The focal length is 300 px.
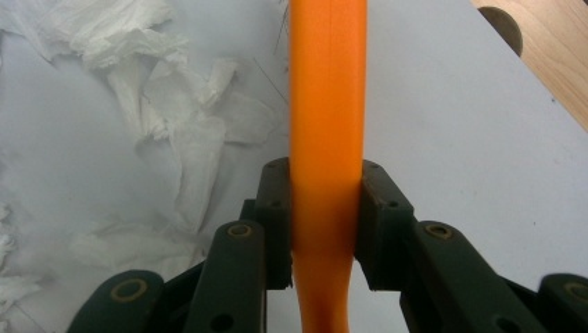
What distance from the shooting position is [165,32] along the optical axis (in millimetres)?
156

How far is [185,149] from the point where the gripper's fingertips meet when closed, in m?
0.073

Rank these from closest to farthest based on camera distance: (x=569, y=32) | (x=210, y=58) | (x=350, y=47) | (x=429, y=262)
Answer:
1. (x=429, y=262)
2. (x=350, y=47)
3. (x=210, y=58)
4. (x=569, y=32)

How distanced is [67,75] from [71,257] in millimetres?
88

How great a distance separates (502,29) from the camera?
0.211m

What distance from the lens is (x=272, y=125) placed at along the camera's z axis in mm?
161

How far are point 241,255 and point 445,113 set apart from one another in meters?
0.164

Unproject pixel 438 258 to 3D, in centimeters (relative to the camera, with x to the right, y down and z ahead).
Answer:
(3.0, 1.9, 6.1)

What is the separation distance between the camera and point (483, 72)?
0.612 feet

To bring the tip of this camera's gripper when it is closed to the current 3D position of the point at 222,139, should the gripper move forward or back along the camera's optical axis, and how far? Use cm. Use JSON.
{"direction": "forward", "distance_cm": 4.0}

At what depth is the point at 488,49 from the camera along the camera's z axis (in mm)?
188

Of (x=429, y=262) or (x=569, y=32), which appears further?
(x=569, y=32)

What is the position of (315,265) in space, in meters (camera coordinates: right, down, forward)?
(0.007, 0.031, 0.094)

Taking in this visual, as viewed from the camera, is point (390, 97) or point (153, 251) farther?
point (390, 97)

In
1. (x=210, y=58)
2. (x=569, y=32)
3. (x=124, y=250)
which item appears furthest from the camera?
(x=569, y=32)

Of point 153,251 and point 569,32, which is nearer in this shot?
point 153,251

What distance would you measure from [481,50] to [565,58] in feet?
0.301

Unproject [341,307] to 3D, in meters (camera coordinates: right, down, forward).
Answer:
(0.017, 0.047, 0.101)

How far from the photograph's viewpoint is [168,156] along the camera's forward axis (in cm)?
14.8

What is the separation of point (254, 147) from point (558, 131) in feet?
0.646

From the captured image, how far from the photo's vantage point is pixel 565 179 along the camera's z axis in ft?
0.634

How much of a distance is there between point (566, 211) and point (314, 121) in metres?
0.205

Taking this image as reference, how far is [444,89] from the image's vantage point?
0.181m

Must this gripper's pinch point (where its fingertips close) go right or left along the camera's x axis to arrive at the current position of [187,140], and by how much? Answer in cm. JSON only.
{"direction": "left", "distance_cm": 6.0}

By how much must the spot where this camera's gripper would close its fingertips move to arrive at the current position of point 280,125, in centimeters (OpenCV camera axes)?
(-1.5, -3.1, 5.0)

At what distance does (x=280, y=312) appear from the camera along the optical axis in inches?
6.13

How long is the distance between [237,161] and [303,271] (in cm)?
7.6
